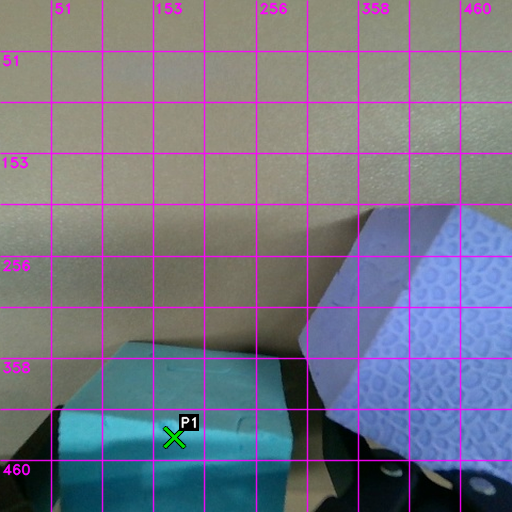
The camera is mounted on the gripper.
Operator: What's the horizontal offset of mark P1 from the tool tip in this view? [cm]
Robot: I'd say 0.4 cm to the left.
